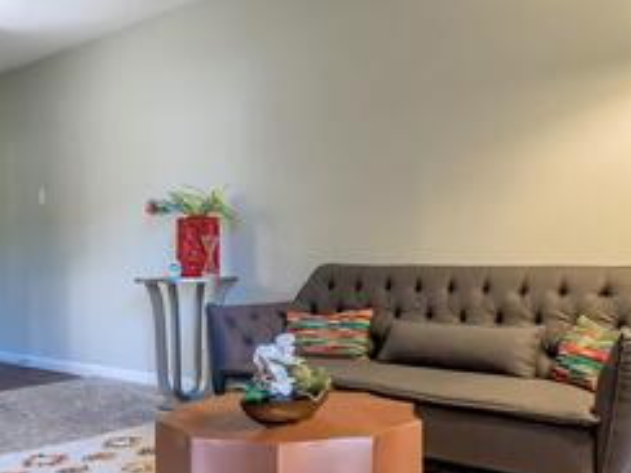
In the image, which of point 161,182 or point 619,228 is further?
point 161,182

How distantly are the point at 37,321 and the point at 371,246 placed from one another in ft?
11.3

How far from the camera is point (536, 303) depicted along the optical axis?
10.6 ft

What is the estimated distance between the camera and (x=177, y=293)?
4601 millimetres

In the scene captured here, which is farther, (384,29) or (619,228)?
(384,29)

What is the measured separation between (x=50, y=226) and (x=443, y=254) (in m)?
3.66

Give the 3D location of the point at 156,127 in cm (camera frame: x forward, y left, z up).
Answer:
(532, 111, 74)

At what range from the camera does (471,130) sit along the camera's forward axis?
147 inches

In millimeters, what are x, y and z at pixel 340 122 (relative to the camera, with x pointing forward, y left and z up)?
(4286, -132, 622)

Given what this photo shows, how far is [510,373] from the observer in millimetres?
2995

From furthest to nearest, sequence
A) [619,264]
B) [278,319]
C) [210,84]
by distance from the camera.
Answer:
[210,84] → [278,319] → [619,264]

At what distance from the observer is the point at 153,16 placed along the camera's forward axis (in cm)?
538

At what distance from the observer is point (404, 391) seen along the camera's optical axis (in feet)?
9.24

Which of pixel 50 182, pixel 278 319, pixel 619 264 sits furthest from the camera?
pixel 50 182

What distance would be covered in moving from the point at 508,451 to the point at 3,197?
5399 millimetres

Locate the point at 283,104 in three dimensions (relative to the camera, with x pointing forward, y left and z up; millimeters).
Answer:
(4561, 196, 769)

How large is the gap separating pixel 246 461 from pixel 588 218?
208cm

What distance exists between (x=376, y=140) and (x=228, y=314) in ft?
4.11

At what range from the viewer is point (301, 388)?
2033mm

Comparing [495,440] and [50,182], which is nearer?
[495,440]

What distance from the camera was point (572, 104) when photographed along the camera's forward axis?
3.39m

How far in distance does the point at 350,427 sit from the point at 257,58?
3.15m

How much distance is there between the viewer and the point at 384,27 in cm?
411
